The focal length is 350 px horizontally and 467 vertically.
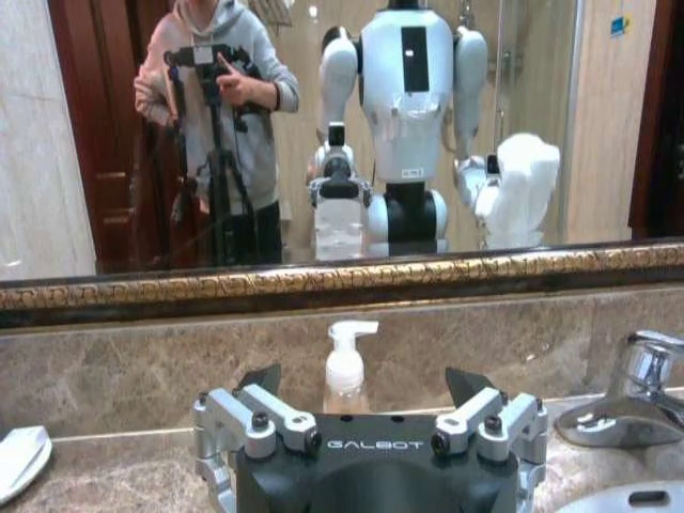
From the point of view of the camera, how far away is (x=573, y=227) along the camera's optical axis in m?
1.82

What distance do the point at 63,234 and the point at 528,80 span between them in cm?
241.9

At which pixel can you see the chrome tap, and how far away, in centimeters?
(630, 397), 36.7 centimeters

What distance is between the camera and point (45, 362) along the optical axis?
0.43m

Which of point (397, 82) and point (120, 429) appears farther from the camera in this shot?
point (397, 82)

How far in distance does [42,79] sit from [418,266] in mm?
948

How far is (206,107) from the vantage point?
1222 mm

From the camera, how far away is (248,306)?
1.383 ft

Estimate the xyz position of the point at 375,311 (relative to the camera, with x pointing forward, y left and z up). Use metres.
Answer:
(0.427, -0.036, -0.048)

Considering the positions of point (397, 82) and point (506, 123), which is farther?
point (506, 123)

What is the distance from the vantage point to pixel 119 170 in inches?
58.01

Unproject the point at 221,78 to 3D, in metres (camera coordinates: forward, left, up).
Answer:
(1.141, 0.414, 0.449)

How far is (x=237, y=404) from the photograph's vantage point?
130 millimetres

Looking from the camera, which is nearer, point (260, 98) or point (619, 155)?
point (260, 98)

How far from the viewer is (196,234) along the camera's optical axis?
4.358 ft

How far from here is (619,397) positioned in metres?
0.38

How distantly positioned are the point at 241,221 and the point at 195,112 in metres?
0.33

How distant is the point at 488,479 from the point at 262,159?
51.22 inches
